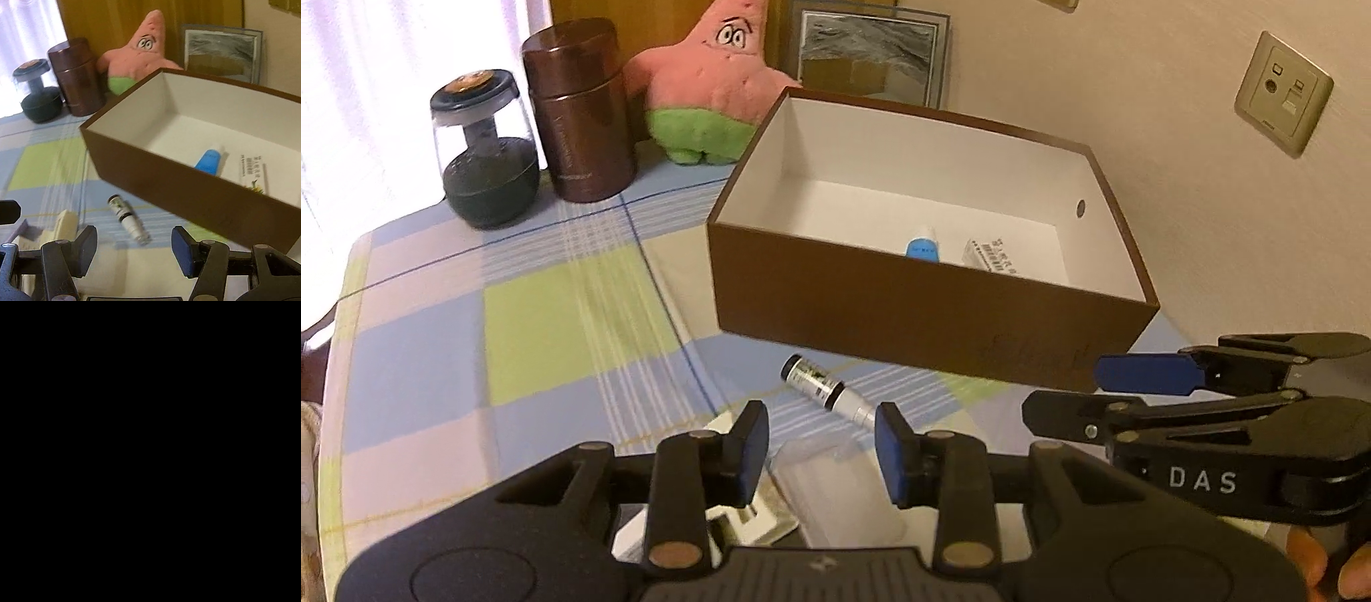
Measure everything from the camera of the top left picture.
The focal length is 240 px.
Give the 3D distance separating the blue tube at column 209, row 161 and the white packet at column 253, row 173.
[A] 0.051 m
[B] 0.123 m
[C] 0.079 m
C

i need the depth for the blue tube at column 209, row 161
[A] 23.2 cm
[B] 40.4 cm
B

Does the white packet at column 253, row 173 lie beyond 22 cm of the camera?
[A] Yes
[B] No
A

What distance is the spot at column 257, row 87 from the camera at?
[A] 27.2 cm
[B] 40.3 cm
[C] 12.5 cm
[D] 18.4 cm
B

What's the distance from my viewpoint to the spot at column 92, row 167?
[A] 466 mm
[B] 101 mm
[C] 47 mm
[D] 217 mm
A

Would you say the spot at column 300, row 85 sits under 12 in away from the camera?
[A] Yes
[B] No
B

